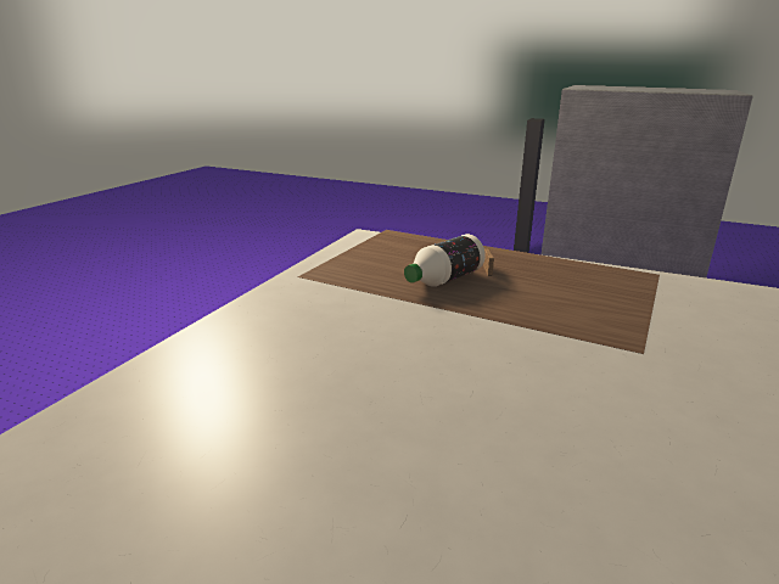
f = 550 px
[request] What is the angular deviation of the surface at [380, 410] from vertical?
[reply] about 90°
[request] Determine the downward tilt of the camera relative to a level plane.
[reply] about 23°
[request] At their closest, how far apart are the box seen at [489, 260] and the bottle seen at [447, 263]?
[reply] about 7 millimetres
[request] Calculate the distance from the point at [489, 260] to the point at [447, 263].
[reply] about 108 millimetres
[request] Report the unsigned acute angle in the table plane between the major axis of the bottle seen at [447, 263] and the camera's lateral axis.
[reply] about 45°
